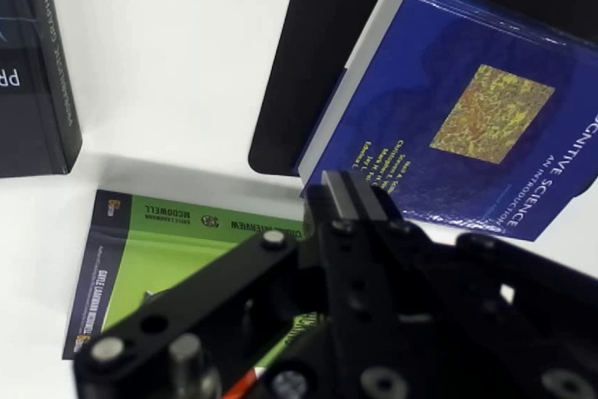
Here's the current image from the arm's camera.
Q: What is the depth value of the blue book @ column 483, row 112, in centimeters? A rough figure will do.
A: 37
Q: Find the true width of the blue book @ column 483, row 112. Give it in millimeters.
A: 186
